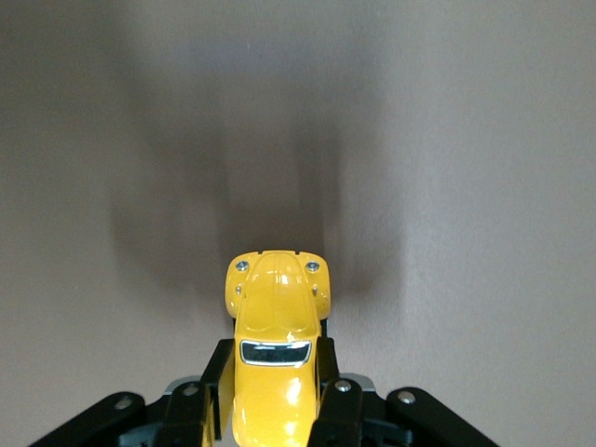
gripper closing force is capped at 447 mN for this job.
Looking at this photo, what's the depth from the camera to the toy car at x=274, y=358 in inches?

5.2 in

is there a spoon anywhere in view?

no, there's no spoon

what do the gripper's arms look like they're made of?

they look like black plastic, held together with metal screws.

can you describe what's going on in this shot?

a black gripper is holding a shiny yellow toy car at the bottom of the view. behind it is a plain greyish surface with soft, blurry shadows and nothing else on it.

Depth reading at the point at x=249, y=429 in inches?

5.1 in

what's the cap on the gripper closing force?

the closing force is capped at 447 mN.

